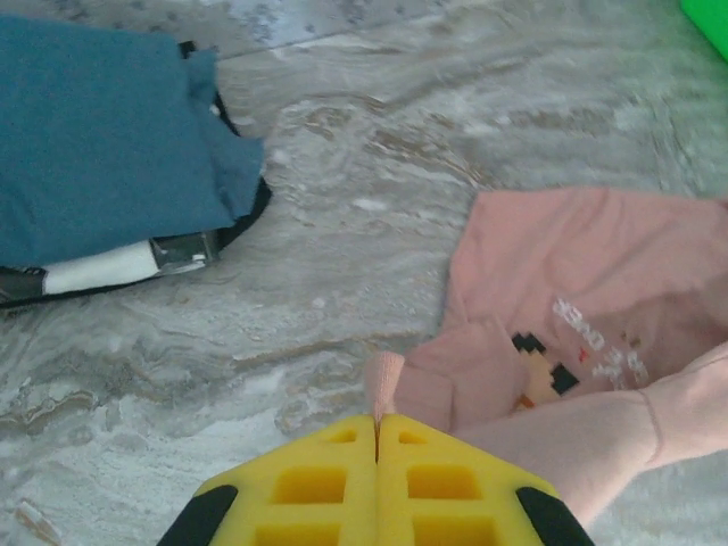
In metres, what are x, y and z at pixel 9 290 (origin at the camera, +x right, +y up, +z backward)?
(-0.273, -0.013, -0.334)

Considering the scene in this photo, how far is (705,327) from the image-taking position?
0.38m

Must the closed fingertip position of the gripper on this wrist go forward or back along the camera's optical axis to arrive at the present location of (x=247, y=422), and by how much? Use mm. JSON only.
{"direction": "forward", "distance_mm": 260}

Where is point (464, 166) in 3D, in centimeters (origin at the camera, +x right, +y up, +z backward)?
(9.9, 11.2, -46.5)

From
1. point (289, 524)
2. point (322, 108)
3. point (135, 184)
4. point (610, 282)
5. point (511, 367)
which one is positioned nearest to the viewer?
point (289, 524)

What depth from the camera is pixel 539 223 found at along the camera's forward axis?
420 millimetres

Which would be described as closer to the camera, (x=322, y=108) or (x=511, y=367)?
(x=511, y=367)

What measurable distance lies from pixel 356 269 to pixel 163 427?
0.21 meters

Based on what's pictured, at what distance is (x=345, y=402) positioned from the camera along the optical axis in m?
0.36

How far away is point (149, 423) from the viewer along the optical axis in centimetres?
35.1

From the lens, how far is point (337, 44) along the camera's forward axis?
1.777ft

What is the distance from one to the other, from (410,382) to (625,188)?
307mm

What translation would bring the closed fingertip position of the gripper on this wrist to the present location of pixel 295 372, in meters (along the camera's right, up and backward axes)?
(-0.063, -0.047, -0.277)

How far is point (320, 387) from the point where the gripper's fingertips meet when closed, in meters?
0.28

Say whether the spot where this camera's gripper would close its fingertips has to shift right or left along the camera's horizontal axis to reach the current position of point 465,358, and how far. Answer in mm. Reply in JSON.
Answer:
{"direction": "right", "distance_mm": 76}

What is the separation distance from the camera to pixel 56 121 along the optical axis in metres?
0.34

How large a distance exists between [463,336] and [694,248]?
0.776ft

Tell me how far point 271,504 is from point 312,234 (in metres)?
0.38

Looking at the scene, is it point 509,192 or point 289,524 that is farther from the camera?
point 509,192

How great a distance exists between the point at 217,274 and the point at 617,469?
34.6 cm

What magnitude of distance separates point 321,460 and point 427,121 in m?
0.47

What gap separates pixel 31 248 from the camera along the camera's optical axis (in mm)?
315

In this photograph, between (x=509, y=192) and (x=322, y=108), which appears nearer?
(x=509, y=192)

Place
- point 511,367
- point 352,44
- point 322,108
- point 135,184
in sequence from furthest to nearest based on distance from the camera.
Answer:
point 352,44 > point 322,108 > point 511,367 > point 135,184

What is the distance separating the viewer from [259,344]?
14.99 inches

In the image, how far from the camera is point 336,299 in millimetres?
399

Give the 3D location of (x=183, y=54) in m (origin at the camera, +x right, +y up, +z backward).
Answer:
(-0.193, 0.229, -0.460)
